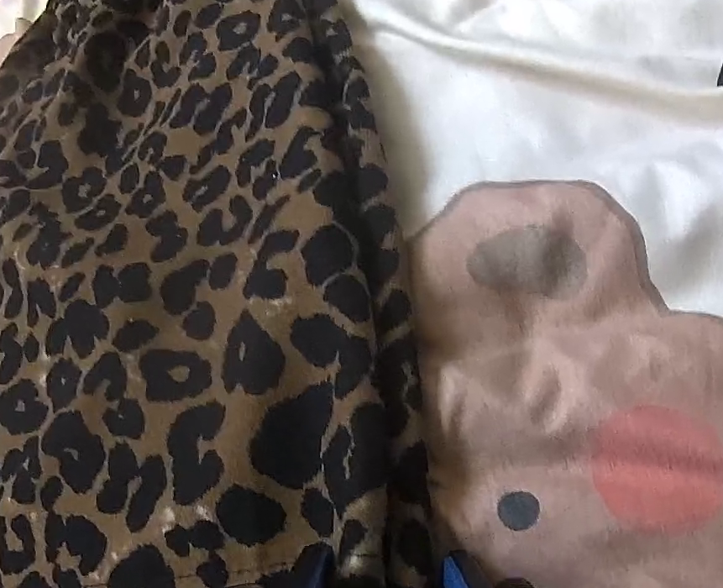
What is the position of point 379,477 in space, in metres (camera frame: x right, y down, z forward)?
(0.004, 0.046, 0.152)

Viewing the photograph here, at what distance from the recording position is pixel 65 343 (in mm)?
221

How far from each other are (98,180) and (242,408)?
0.151m

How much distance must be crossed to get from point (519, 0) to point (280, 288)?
146mm

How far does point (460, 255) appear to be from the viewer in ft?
0.608

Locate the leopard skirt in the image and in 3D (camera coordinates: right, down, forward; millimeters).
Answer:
(152, 285), at (-75, -5, 218)

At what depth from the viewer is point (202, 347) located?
0.639ft

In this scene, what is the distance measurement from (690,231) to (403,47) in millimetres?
132

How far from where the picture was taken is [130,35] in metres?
0.299

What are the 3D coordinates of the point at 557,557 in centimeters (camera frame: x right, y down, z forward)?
(4.8, 6.3, 13.8)

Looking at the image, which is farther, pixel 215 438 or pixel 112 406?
pixel 112 406

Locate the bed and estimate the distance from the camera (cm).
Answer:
(656, 100), 18.0 cm

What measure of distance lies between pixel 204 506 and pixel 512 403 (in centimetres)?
9.3

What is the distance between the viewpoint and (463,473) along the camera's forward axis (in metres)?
0.157

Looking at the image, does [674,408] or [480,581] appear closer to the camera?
[480,581]

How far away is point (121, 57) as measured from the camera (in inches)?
11.68

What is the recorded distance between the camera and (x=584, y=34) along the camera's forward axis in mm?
199

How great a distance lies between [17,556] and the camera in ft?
0.643

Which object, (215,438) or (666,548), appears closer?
(666,548)
